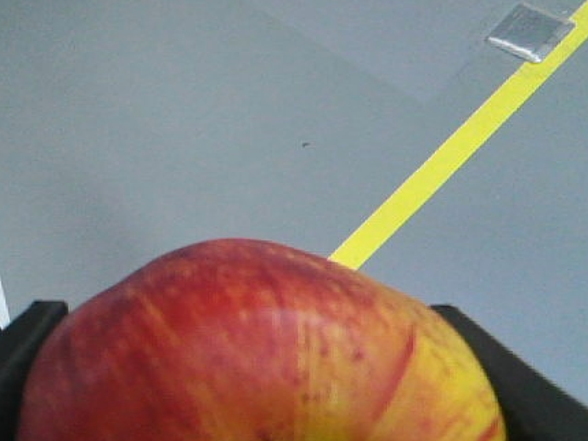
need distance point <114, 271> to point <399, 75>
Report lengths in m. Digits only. 0.70
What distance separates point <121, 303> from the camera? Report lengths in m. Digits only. 0.09
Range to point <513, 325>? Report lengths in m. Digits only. 1.09
